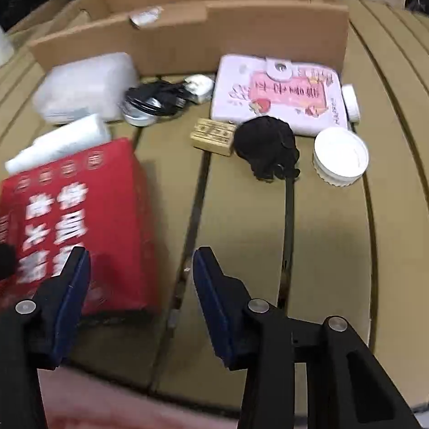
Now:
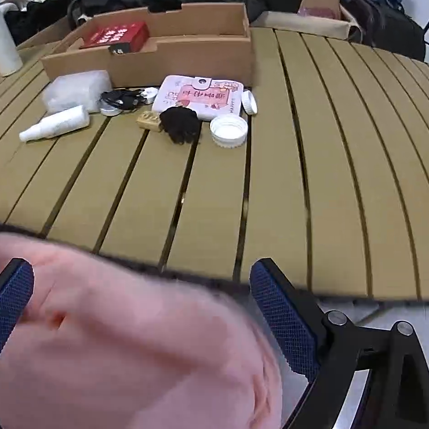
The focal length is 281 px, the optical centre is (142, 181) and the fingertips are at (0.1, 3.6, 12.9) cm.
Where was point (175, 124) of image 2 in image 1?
[264, 151]
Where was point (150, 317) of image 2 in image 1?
out of view
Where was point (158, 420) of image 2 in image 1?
out of view
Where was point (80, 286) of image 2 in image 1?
out of view
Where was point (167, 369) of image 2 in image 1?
out of view
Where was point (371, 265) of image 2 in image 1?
out of view
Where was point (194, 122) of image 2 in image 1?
[291, 145]
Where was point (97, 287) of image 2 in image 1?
out of view
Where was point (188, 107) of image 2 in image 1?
[272, 114]
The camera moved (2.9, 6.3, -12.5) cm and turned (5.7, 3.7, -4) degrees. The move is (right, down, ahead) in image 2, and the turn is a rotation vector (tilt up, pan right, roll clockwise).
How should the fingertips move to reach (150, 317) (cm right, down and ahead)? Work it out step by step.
Same point in image 1: out of view, so can't triangulate
Estimated depth ≈ 14.9 cm
Right of the camera ≈ 0.5 cm
Down from the camera ≈ 7.9 cm
Offset = (right, down, depth) − fingertips = (0.5, 7.9, 14.9) − (0.1, 3.6, 12.9) = (0.4, 4.3, 2.0) cm
Is that point where the fingertips would close? no
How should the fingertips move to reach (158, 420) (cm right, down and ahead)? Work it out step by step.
Same point in image 1: out of view, so can't triangulate
Estimated depth ≈ 11.3 cm
Right of the camera ≈ 0.9 cm
Down from the camera ≈ 13.2 cm
Offset = (right, down, depth) − fingertips = (0.9, 13.2, 11.3) − (0.1, 3.6, 12.9) = (0.8, 9.6, -1.6) cm
Is that point where the fingertips would close? no
